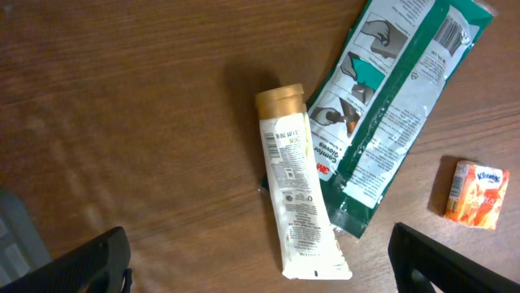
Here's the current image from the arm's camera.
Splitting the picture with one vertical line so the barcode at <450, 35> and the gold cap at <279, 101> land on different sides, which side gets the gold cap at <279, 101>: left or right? left
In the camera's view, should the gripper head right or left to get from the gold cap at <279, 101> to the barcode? right
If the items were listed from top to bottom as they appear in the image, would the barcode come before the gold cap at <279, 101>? yes
